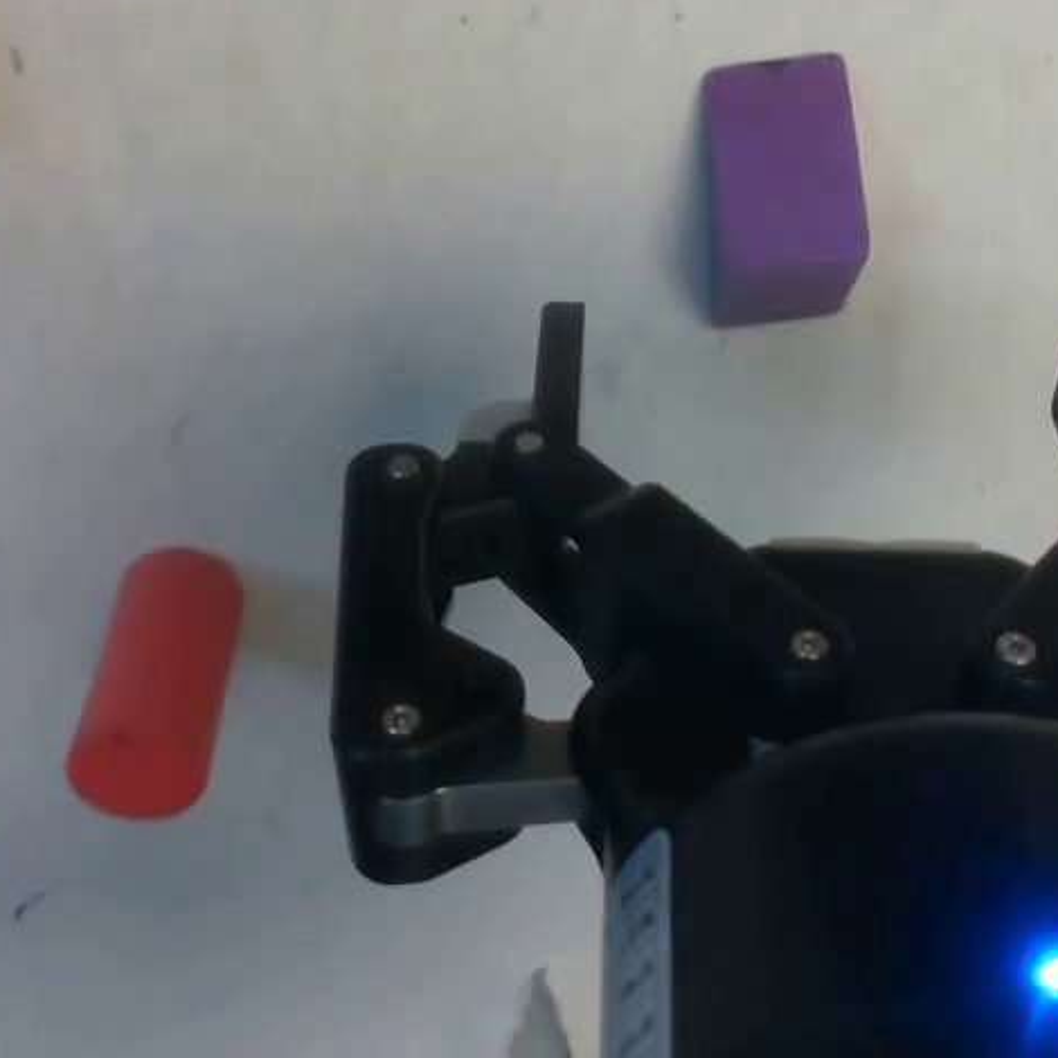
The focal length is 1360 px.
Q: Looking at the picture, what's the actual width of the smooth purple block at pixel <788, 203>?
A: 0.029 m.
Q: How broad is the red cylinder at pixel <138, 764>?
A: 0.027 m.
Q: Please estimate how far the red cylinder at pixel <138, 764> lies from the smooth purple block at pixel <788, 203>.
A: 0.177 m.
